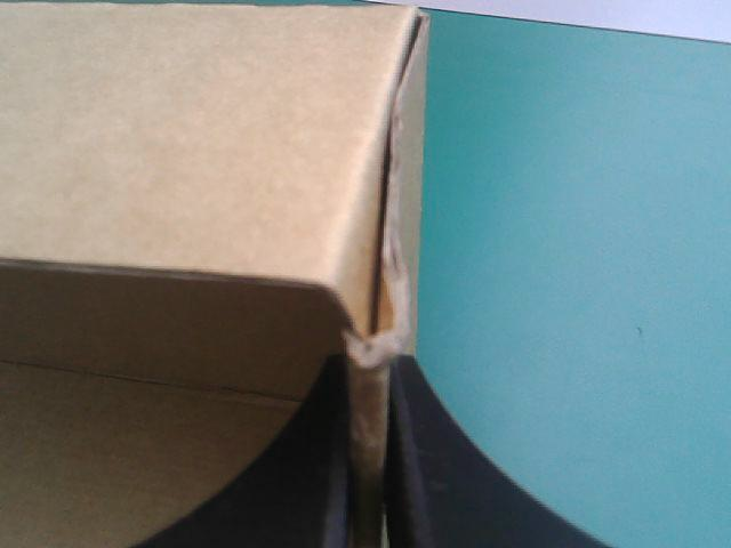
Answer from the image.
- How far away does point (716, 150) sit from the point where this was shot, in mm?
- 316 mm.
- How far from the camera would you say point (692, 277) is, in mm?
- 275 mm.
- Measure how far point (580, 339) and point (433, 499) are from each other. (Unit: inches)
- 8.6 in.
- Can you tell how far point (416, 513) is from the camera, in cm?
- 6.6 cm.
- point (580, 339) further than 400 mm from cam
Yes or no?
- No.
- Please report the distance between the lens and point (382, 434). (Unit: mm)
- 94 mm.
